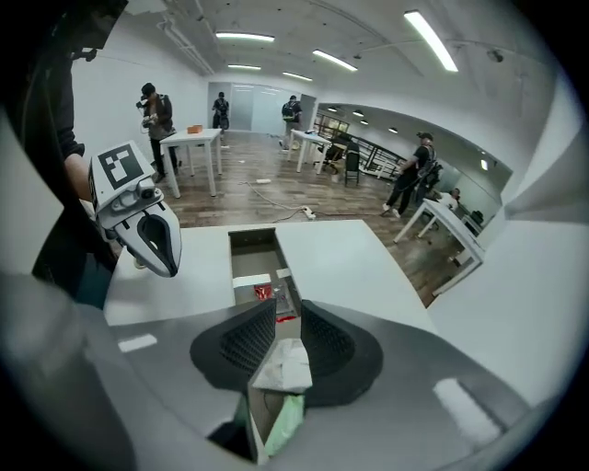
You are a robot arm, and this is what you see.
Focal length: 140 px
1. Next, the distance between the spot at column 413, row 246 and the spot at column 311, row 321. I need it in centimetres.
The distance is about 270.2 cm.
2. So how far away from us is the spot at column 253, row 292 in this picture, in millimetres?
The camera is 258 mm from the spot at column 253, row 292.
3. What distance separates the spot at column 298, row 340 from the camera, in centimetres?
It's about 15.5 cm away.
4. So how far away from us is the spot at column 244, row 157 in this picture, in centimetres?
Depth: 296.2 cm.
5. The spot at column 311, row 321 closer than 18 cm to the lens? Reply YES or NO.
YES.
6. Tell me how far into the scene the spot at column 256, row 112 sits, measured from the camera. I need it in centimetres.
Looks like 455.0 cm.
